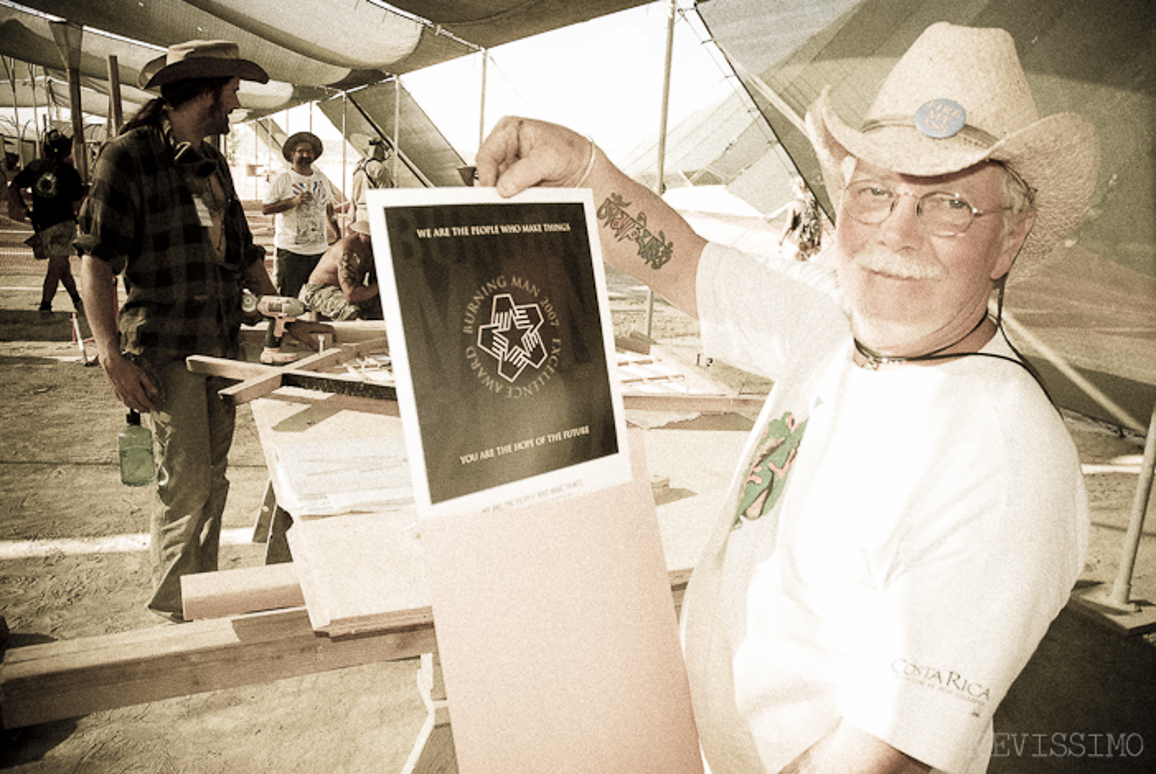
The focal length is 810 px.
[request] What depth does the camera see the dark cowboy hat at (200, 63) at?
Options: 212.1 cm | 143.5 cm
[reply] 212.1 cm
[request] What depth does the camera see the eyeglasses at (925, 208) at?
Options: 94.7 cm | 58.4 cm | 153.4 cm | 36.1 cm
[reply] 94.7 cm
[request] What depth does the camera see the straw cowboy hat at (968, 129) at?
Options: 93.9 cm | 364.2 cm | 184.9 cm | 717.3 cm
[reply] 93.9 cm
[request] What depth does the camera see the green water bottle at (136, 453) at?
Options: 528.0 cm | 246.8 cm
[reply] 246.8 cm
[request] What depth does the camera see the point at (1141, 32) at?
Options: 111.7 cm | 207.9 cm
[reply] 207.9 cm
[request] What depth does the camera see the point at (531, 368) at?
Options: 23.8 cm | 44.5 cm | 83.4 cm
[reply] 83.4 cm
